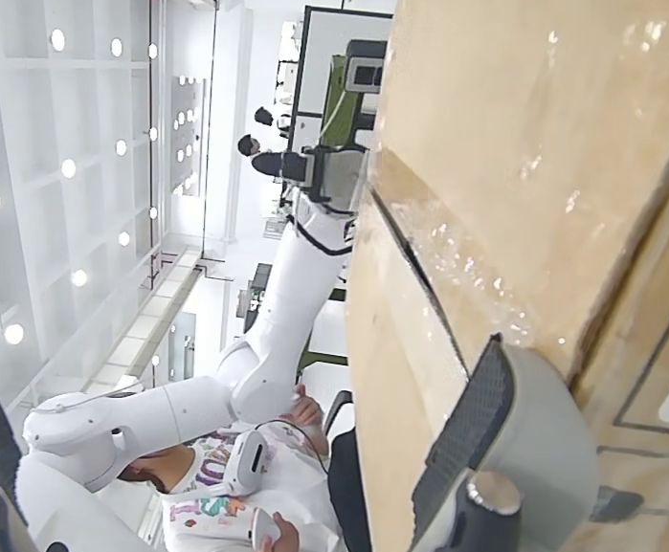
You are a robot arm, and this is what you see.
Estimate depth: the tape at (460, 264). In millimetres, please.
=> 149 mm.
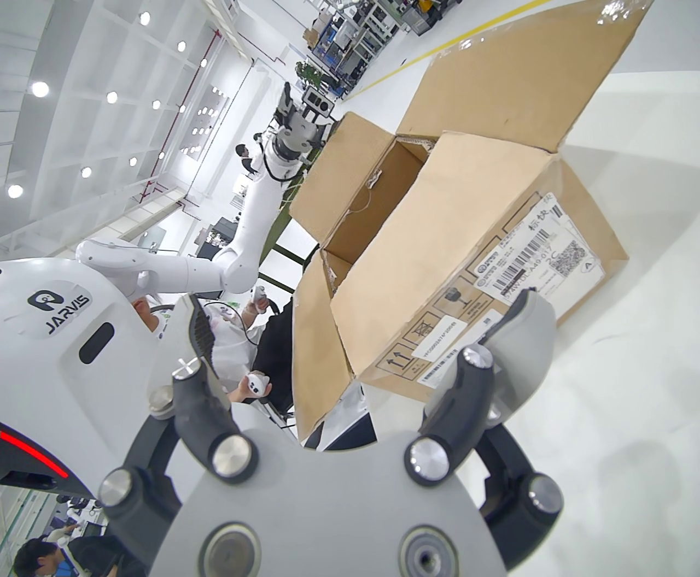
Estimate depth: point (106, 377). In millimetres, please.
=> 322 mm.
